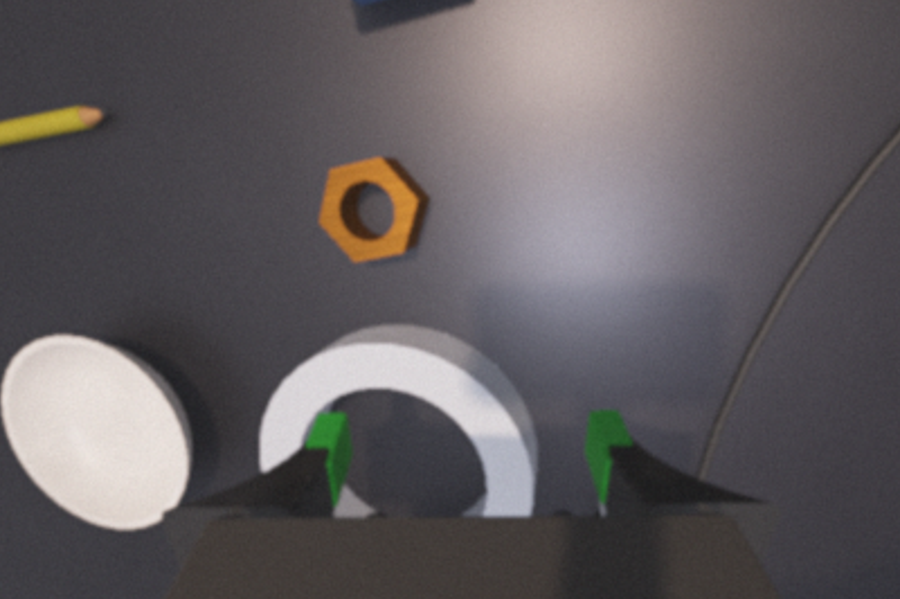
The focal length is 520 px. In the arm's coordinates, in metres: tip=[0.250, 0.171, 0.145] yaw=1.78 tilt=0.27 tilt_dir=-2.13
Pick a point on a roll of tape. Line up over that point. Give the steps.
Roll of tape: pixel (426, 374)
Where the gripper would land: (495, 364)
Offset right in the picture ≈ -0.021 m
Offset up in the picture ≈ 0.003 m
Picture right, in the arm's axes = (cos(yaw), sin(yaw)) = (cos(1.78), sin(1.78)) = (-0.208, 0.978)
Picture up, in the arm's axes = (-sin(yaw), cos(yaw)) = (-0.978, -0.208)
Move = offset right * picture right + offset up * picture up = -0.021 * (-0.208, 0.978) + 0.003 * (-0.978, -0.208) = (0.001, -0.021) m
Target = tip + move = (0.250, 0.171) + (0.001, -0.021) = (0.251, 0.150) m
Length of the move = sqrt(0.001^2 + (-0.021)^2) = 0.021 m
Lined up already (within 0.02 m)? 0.021 >= 0.02, so no
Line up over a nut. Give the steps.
Nut: pixel (349, 217)
Where the gripper would land: (495, 364)
Offset right in the picture ≈ -0.052 m
Offset up in the picture ≈ 0.057 m
Picture right, in the arm's axes = (cos(yaw), sin(yaw)) = (cos(1.78), sin(1.78)) = (-0.208, 0.978)
Picture up, in the arm's axes = (-sin(yaw), cos(yaw)) = (-0.978, -0.208)
Move = offset right * picture right + offset up * picture up = -0.052 * (-0.208, 0.978) + 0.057 * (-0.978, -0.208) = (-0.045, -0.063) m
Target = tip + move = (0.250, 0.171) + (-0.045, -0.063) = (0.205, 0.108) m
Length of the move = sqrt((-0.045)^2 + (-0.063)^2) = 0.077 m
Lined up already (within 0.02 m)? 0.077 >= 0.02, so no
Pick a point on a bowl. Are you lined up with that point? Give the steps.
Bowl: pixel (97, 431)
Where the gripper would land: (495, 364)
Offset right in the picture ≈ -0.192 m
Offset up in the picture ≈ -0.045 m
Picture right, in the arm's axes = (cos(yaw), sin(yaw)) = (cos(1.78), sin(1.78)) = (-0.208, 0.978)
Picture up, in the arm's axes = (-sin(yaw), cos(yaw)) = (-0.978, -0.208)
Move = offset right * picture right + offset up * picture up = -0.192 * (-0.208, 0.978) + (-0.045) * (-0.978, -0.208) = (0.084, -0.178) m
Target = tip + move = (0.250, 0.171) + (0.084, -0.178) = (0.334, -0.007) m
Length of the move = sqrt(0.084^2 + (-0.178)^2) = 0.197 m
Lined up (within 0.02 m)? 0.197 >= 0.02, so no
